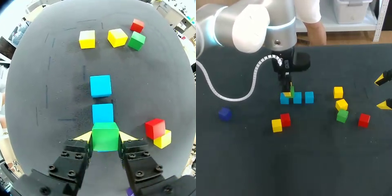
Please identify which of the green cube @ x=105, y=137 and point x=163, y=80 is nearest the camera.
the green cube @ x=105, y=137
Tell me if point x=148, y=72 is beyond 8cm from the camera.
yep
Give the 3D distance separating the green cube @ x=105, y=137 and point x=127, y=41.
20.7cm
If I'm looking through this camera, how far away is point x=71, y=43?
16.9cm
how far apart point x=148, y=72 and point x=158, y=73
3.2cm
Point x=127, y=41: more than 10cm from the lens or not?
yep
